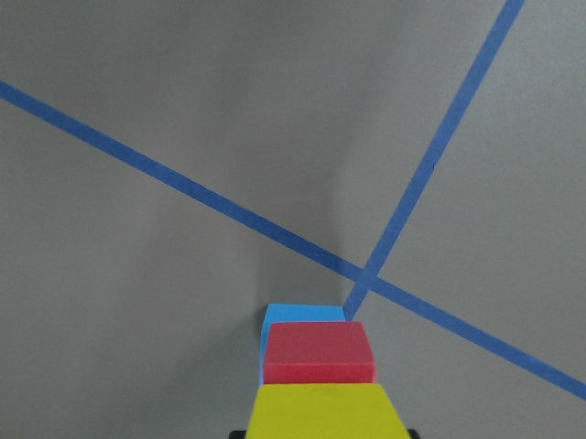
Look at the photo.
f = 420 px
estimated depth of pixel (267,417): 6 in
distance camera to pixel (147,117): 11 in
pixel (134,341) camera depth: 11 in
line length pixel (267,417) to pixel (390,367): 6 in
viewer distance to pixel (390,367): 11 in
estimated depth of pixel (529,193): 11 in
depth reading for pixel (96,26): 10 in
